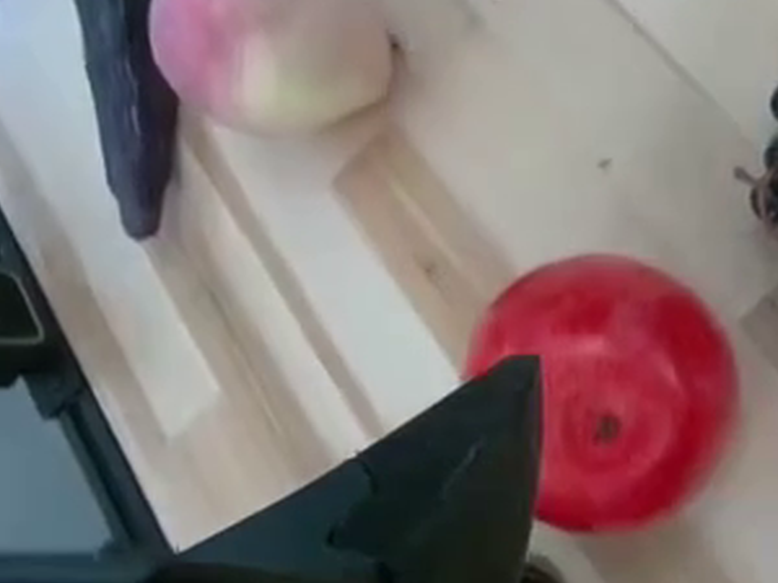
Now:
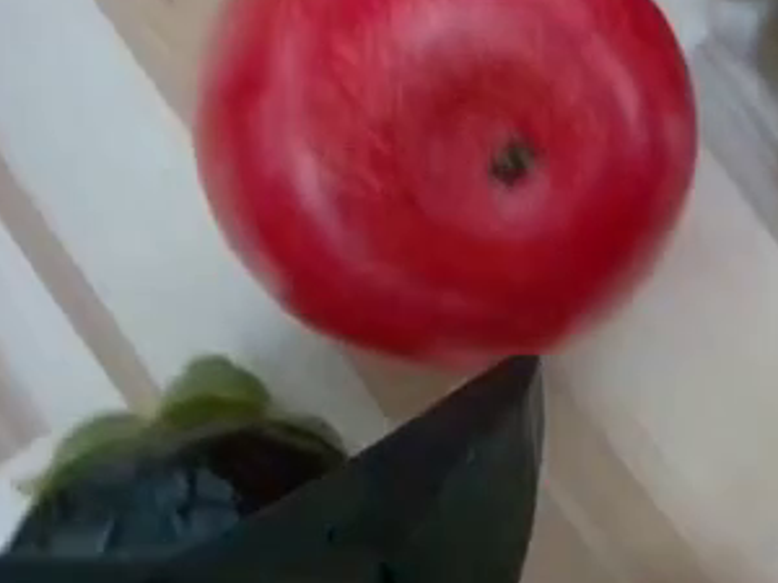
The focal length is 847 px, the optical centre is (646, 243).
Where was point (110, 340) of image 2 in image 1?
hidden
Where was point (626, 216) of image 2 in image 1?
[680, 447]
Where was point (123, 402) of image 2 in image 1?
hidden
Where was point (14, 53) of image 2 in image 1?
[371, 338]
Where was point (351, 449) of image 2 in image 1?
[565, 576]
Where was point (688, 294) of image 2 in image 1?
[770, 469]
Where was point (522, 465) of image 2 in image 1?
on the gripper
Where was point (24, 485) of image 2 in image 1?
out of view
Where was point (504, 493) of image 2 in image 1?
on the gripper
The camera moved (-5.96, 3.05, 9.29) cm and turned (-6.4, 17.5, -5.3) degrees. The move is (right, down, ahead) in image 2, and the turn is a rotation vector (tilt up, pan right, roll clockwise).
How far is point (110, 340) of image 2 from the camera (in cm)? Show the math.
Match in image 1: hidden, so can't triangulate
Estimated depth ≈ 18.2 cm
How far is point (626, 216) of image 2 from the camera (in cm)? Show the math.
Match in image 1: (680, 447)
Lens distortion: small
With the camera's turn undone = (680, 447) rotated by (6.4, -17.5, 5.3) degrees = (403, 344)
Parallax in x = 403 - 626 = -223 px
Pixels from centre = 403 - 646 = -243 px
Depth = (focal length · move right - pixels from centre · move ahead) / parallax = (847 · (-5.96) - (-243) · 9.29) / (-223) = (-5048.12 - (-2257.47)) / (-223) = -2790.65 / (-223) = 12.5 cm
